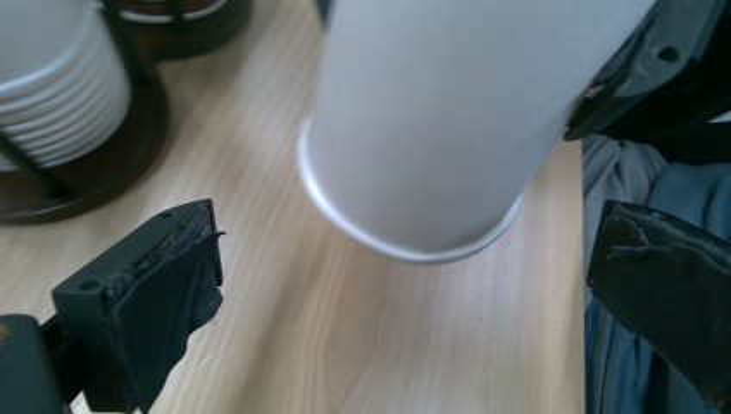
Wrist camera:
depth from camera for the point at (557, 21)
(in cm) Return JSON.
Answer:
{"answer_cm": 5.7}
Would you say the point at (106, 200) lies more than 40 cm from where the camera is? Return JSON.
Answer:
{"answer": false}
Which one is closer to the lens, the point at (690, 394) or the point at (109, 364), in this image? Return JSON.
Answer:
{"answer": "point at (109, 364)"}
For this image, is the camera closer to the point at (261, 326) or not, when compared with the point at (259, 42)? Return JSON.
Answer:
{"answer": true}
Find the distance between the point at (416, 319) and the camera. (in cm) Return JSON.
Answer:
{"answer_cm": 18.1}
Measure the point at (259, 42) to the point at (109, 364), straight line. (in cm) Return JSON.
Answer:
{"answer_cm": 20.5}
